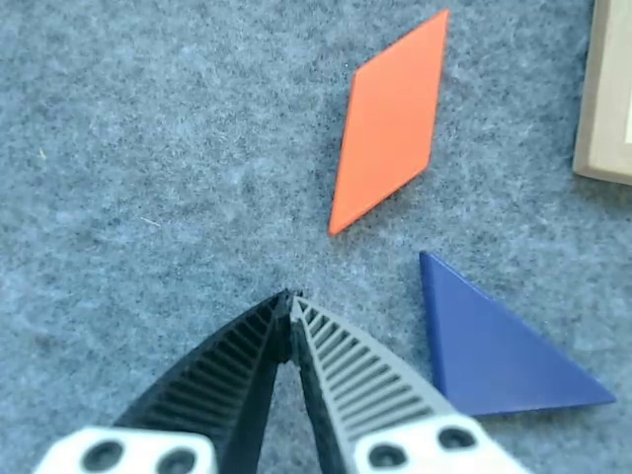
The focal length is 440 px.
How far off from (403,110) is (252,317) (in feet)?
0.231

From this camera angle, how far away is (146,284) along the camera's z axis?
0.434ft

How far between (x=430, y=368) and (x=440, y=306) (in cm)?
2.0

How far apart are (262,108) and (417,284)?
2.78 inches

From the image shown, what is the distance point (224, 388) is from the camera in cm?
8.9

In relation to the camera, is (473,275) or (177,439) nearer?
(177,439)

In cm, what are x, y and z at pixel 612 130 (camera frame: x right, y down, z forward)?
(8.2, -3.0, 12.4)

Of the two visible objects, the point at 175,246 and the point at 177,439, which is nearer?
the point at 177,439

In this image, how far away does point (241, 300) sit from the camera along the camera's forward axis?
0.131 m

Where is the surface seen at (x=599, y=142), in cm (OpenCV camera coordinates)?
(7.8, -2.6, 12.4)

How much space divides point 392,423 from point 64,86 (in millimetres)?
134

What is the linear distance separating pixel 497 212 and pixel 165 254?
0.325 feet

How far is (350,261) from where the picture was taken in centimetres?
13.2

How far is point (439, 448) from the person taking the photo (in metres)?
0.069

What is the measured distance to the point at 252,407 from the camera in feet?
0.301

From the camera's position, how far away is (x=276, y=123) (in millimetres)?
136

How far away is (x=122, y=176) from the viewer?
0.135 meters

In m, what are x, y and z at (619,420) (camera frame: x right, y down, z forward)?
(0.086, 0.052, 0.126)

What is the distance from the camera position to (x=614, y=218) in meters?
0.131

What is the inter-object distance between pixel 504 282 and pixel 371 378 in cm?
6.2
